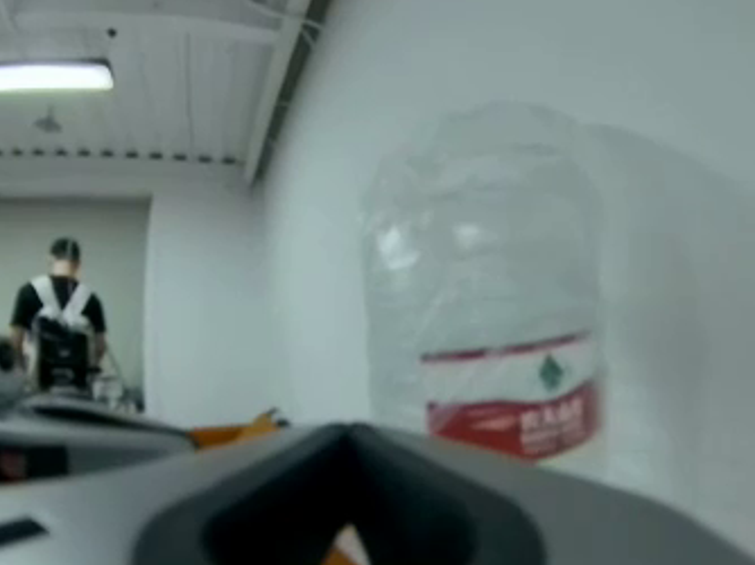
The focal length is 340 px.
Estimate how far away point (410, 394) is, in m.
0.29
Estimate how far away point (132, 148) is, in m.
2.76
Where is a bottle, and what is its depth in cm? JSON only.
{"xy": [498, 290], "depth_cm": 25.7}
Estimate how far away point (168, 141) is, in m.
2.76
